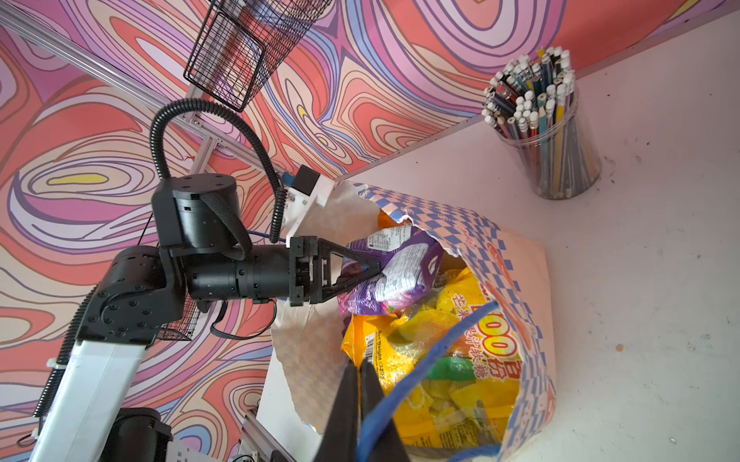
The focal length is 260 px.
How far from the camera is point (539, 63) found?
27.9 centimetres

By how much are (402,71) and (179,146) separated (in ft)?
2.188

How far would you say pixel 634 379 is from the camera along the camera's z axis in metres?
0.271

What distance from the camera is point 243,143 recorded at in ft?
2.837

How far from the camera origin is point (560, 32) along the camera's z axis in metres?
0.405

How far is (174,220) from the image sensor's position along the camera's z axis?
0.230m

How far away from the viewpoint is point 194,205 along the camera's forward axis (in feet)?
0.740

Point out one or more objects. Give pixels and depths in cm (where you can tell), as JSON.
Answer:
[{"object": "purple packet", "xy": [404, 268], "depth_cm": 28.2}, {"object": "blue cord handle", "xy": [461, 331]}]

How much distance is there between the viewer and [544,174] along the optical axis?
34.4 cm

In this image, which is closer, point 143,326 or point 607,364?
point 143,326

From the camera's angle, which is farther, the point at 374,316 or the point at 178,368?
the point at 178,368

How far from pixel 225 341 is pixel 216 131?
61.4 centimetres

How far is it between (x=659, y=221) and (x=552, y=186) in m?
0.109

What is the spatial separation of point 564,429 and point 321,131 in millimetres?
728

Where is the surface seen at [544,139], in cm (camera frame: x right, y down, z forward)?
(21.2, -9.5, 29.0)

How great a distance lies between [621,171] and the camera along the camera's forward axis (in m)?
0.337

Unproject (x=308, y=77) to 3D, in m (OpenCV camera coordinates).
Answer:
(-0.105, -0.325, 0.587)

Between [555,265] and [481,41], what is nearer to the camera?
[555,265]
